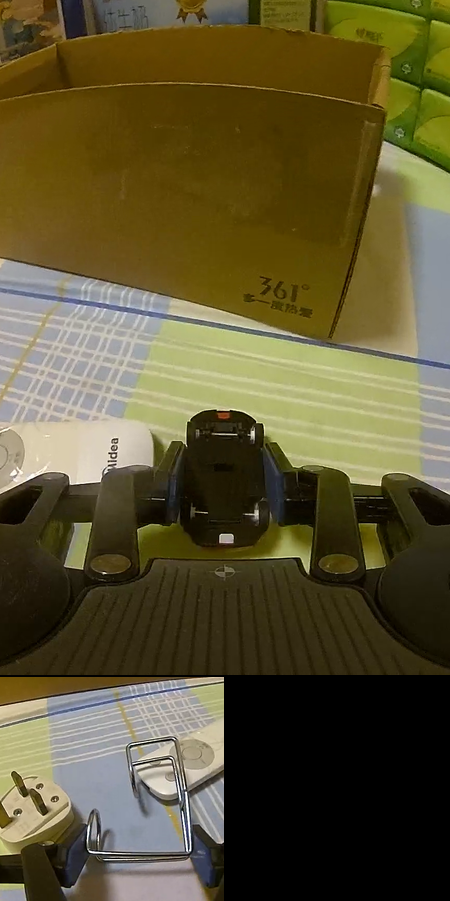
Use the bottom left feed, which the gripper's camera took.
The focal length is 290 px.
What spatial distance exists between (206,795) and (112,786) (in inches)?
2.56

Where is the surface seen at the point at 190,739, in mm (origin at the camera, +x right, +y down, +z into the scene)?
(57, -35, 206)

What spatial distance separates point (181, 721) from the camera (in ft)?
0.810

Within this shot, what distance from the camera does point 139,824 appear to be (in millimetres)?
182

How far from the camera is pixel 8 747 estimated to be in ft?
0.810

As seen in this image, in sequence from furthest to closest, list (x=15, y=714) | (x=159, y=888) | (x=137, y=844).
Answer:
(x=15, y=714) > (x=137, y=844) > (x=159, y=888)

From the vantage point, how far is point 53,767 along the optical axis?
0.737ft

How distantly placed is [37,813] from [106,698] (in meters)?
0.155

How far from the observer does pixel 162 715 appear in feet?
0.834

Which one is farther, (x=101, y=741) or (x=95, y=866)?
(x=101, y=741)

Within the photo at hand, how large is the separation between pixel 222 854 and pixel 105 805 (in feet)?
0.332

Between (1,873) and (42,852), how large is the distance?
0.017 m

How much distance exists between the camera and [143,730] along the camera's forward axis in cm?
24.3

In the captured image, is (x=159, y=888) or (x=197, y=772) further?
(x=197, y=772)

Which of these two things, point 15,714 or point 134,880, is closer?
point 134,880

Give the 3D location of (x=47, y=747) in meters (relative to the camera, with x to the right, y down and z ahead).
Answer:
(-0.055, -0.034, 0.242)

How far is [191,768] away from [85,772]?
0.254ft

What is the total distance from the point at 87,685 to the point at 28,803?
0.163 meters

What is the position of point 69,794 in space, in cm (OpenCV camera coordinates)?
(-3.0, 0.4, 20.6)

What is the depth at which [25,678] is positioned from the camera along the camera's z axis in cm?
27.0

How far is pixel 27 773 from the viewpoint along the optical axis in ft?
0.732

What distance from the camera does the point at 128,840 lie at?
0.175 m

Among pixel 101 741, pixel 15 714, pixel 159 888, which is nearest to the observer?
pixel 159 888
